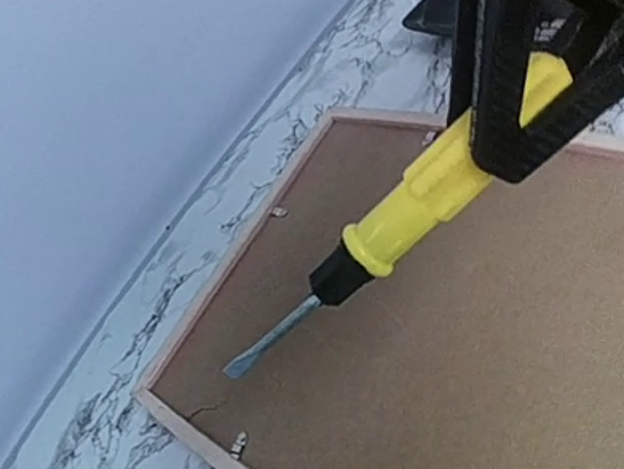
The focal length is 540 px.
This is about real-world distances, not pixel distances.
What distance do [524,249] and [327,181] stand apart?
193 millimetres

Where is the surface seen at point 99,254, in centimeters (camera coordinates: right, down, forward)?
(-22.9, 2.0, 55.1)

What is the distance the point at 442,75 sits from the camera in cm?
50.4

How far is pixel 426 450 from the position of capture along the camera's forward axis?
29.1cm

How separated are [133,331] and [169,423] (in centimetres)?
14.5

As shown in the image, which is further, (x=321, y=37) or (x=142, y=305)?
(x=321, y=37)

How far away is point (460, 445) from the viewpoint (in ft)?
0.930

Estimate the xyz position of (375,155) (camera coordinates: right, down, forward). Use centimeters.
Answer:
(5.6, -6.8, 46.2)

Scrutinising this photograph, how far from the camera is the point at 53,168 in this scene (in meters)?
0.495

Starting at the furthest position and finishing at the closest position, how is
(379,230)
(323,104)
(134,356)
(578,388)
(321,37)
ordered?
(321,37)
(323,104)
(134,356)
(578,388)
(379,230)

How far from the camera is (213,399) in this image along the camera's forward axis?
389 mm

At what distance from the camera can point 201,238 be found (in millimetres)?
537

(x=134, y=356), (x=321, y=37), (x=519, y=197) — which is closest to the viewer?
(x=519, y=197)

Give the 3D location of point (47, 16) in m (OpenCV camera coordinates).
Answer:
(-0.254, -0.217, 0.453)

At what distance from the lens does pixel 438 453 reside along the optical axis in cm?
28.7

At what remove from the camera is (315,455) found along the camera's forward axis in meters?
0.323

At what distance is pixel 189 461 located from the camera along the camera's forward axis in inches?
14.92

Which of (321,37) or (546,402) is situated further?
(321,37)

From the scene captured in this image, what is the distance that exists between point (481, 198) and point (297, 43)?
0.401 meters

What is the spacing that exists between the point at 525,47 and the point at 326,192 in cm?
35.2

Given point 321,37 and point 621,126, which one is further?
point 321,37

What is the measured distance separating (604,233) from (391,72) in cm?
30.4

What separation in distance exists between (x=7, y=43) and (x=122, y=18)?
126 millimetres
